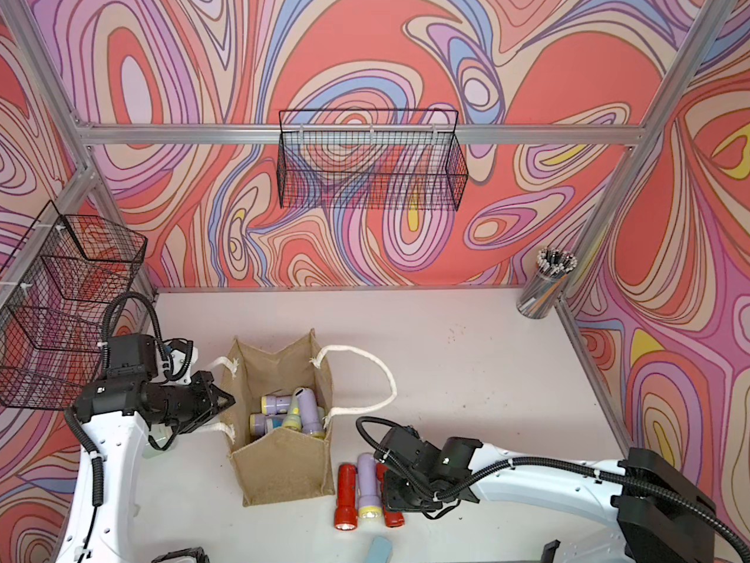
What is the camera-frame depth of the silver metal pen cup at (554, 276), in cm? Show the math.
Physical size ≈ 13.8 cm
Edge pixels: (549, 303), (558, 249)
Apparent size = √((558 − 549)² + (303 − 249)²) = 55 px
Focal length ≈ 430 px
Distance from the camera = focal length × physical size ÷ apparent size = 430 × 13.8 ÷ 55 = 107.9 cm
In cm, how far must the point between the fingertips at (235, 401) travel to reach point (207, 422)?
7.8
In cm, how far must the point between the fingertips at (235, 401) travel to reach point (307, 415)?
15.7
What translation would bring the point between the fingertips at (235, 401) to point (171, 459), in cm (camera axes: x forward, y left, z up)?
15.7, 17.5, -14.9
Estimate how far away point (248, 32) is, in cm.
79.2
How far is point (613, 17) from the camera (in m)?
0.772
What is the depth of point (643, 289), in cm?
93.1
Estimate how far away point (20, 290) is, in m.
0.713
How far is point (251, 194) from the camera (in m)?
1.040
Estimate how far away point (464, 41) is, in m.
0.812
